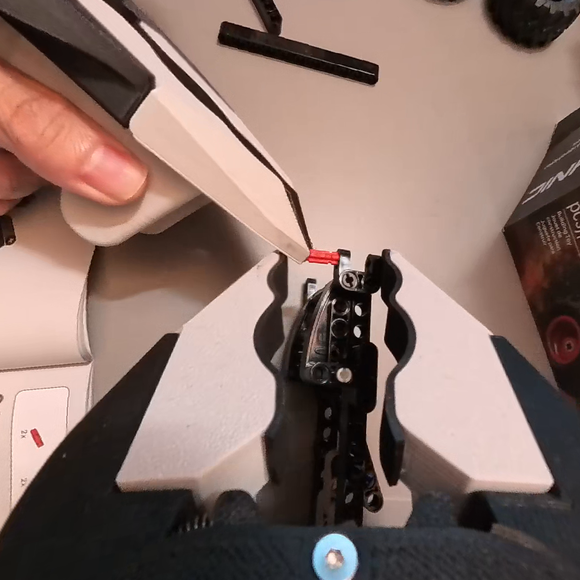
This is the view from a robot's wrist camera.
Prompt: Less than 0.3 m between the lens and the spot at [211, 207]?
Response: yes

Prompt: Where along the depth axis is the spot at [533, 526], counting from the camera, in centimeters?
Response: It's roughly 5.3 cm from the lens.

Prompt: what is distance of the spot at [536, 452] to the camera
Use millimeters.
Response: 62 mm.

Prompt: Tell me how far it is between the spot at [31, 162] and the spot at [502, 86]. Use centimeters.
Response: ~25.0 cm

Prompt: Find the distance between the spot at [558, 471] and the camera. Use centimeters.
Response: Roughly 5.9 cm.

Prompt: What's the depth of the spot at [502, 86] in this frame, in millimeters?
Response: That's 228 mm.

